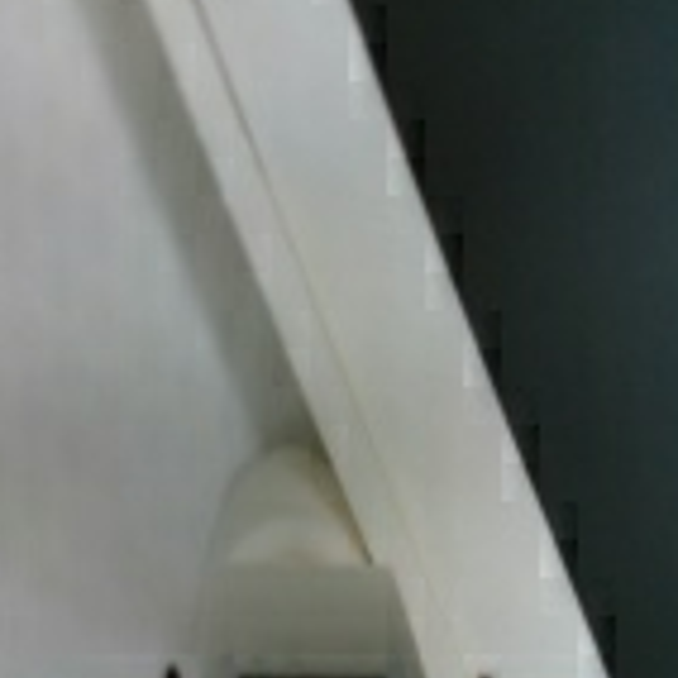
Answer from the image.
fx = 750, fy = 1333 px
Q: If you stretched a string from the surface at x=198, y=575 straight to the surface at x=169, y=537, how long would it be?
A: It's about 0.008m.
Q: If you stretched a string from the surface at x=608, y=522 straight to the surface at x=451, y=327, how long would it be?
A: It's about 0.058m.
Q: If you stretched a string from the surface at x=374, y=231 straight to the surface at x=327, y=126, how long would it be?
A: It's about 0.013m.
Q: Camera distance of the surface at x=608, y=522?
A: It's about 0.166m away.
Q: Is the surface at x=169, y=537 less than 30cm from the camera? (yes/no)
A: yes
